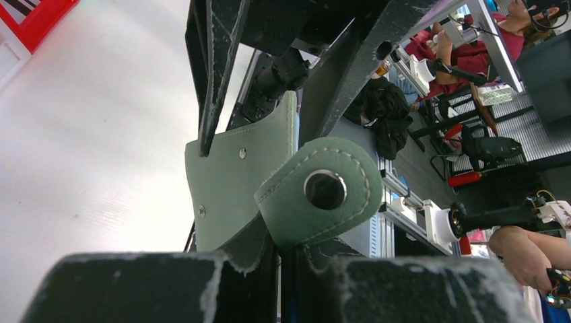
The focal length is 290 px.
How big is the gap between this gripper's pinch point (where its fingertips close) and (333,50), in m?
0.085

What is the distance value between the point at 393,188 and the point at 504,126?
12.893 ft

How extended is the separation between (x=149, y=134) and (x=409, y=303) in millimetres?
472

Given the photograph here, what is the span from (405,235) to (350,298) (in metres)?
1.013

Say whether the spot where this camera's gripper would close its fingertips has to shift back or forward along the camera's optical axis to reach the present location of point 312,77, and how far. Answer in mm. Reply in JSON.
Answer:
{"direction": "forward", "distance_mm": 27}

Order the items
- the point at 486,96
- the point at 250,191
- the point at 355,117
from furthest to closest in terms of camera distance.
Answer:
the point at 486,96
the point at 355,117
the point at 250,191

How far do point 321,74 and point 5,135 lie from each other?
0.375m

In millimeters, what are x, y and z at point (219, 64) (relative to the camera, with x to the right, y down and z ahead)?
(-31, -43, 128)

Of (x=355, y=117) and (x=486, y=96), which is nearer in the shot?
(x=355, y=117)

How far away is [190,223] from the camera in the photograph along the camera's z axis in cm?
44.4

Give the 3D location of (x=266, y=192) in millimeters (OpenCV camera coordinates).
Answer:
(-7, 9, 88)

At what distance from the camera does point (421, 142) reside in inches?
149.57

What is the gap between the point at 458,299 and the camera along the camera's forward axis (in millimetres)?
31

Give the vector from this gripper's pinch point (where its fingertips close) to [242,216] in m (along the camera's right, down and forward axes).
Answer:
(-0.026, 0.013, 0.019)

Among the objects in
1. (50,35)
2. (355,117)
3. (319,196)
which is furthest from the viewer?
(355,117)

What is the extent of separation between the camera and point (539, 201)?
815 millimetres

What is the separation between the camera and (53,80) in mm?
373

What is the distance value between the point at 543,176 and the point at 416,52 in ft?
10.990

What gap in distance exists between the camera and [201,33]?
152mm

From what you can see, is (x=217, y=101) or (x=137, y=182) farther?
(x=137, y=182)

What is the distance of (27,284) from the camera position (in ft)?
0.988

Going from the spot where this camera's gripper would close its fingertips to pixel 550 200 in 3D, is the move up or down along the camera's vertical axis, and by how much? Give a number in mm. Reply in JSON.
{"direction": "down", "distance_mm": 89}

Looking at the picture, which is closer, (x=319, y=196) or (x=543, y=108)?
(x=319, y=196)

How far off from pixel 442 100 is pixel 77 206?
4683 millimetres

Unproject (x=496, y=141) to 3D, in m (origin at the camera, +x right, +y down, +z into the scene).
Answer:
(2.580, -0.261, 3.603)

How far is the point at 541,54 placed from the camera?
12.166 ft

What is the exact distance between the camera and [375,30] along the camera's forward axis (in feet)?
0.432
